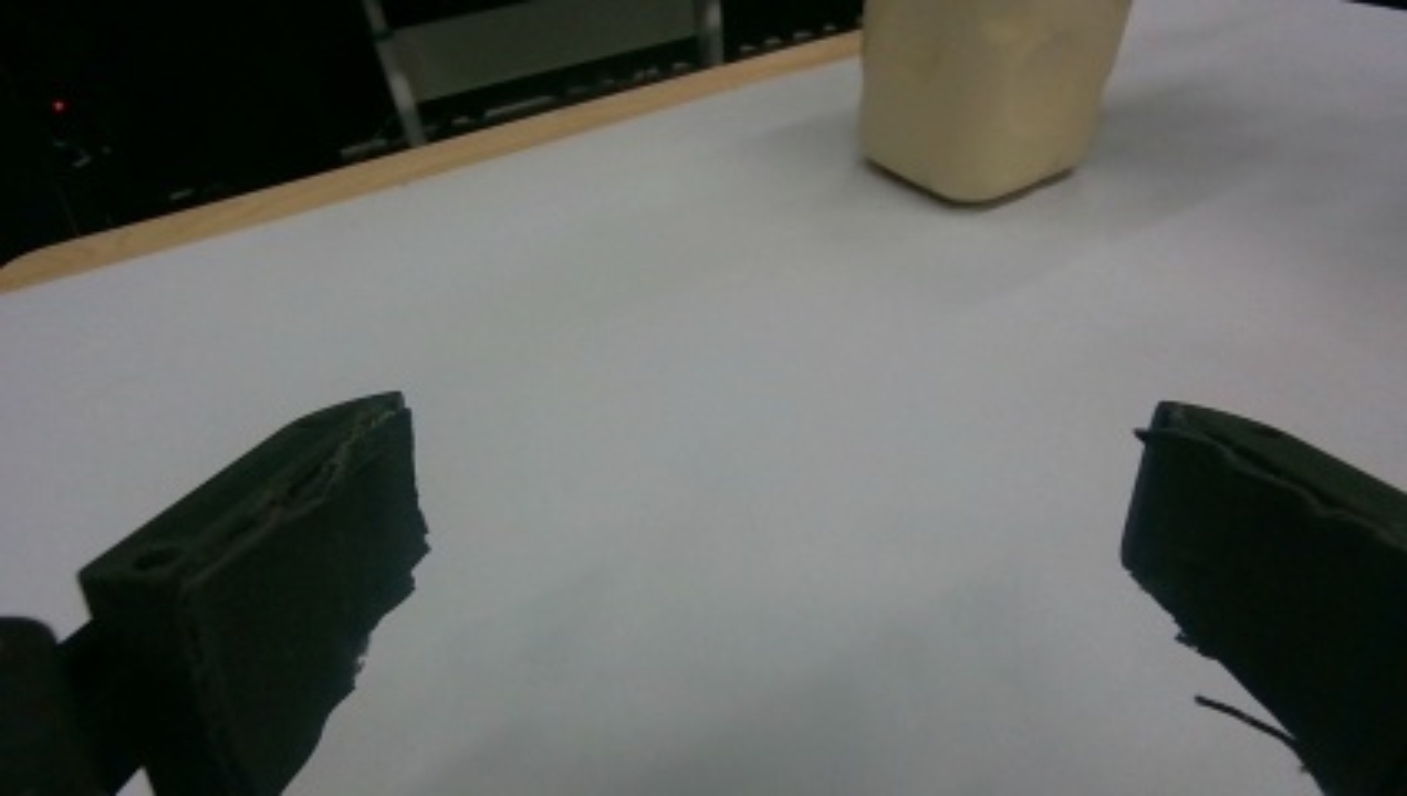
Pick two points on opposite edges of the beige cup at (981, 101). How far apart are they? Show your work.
True span: about 9.6 cm
Opposite edges: (864, 101), (1100, 101)
Span in pixels = 1100 - 864 = 236 px
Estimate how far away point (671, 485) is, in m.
0.205
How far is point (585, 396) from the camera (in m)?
0.236
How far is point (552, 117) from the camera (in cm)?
47.5
